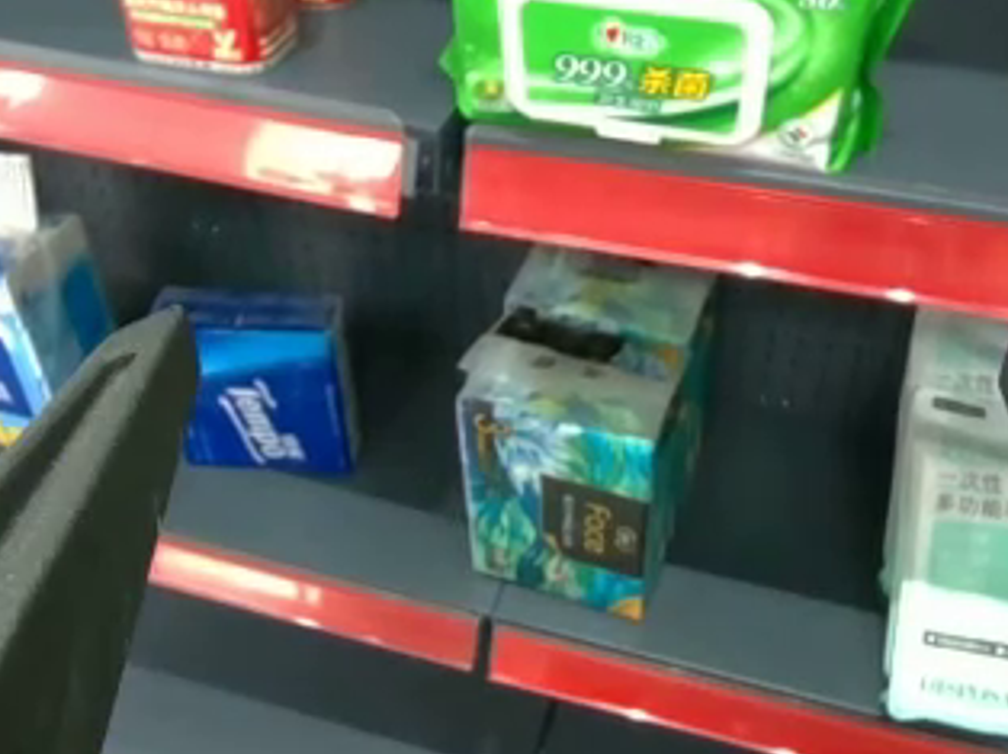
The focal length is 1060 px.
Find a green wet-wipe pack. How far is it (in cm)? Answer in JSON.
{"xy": [675, 14], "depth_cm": 42.0}
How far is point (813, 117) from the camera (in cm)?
44.5
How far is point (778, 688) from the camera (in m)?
0.70
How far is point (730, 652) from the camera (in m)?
0.72
